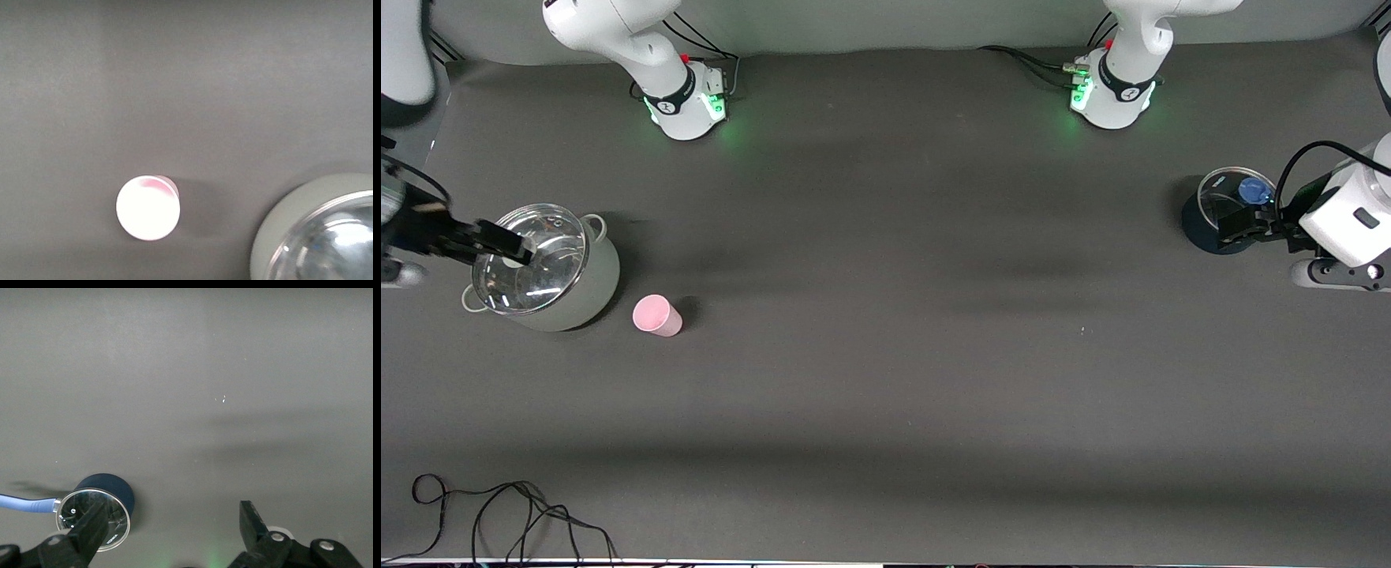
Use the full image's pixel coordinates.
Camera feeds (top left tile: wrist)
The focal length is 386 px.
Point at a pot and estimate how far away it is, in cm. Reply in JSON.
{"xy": [281, 241], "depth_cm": 40.8}
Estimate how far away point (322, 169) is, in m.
0.515
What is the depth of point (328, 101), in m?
0.500
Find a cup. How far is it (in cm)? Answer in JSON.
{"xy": [148, 207], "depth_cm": 46.3}
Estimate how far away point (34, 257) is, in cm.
57.0
